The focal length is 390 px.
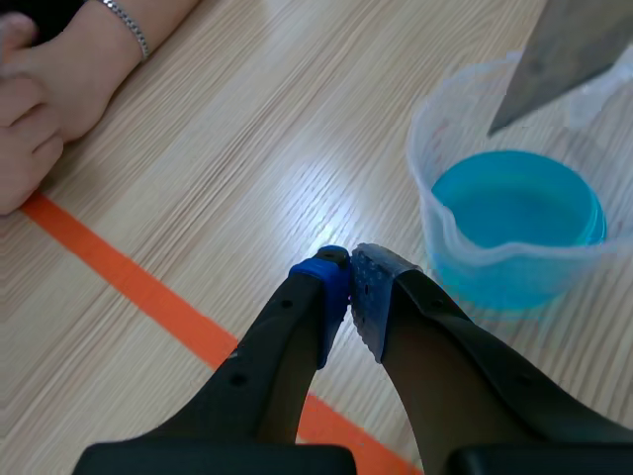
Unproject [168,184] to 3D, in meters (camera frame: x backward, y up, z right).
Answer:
(-0.286, 0.045, -0.111)

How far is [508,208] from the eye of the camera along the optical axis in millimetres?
204

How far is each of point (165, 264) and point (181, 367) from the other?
0.070 metres

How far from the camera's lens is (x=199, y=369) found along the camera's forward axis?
8.42 inches

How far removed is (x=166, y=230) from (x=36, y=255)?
0.105 meters

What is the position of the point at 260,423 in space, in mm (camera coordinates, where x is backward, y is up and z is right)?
(-59, -27, -9)

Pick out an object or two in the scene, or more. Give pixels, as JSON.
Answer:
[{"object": "beaker", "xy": [446, 229]}]

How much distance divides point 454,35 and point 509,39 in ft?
0.131

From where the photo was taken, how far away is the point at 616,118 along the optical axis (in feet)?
0.764

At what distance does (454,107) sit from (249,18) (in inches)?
11.00

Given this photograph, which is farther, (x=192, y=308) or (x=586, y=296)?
(x=192, y=308)

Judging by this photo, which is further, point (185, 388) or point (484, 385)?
point (185, 388)

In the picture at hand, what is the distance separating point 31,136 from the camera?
0.867 ft

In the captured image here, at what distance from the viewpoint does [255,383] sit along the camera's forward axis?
0.067 m

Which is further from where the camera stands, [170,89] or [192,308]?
[170,89]

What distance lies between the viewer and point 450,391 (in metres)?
0.077

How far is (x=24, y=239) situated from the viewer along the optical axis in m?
0.291

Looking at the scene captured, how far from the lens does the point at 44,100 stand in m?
0.278
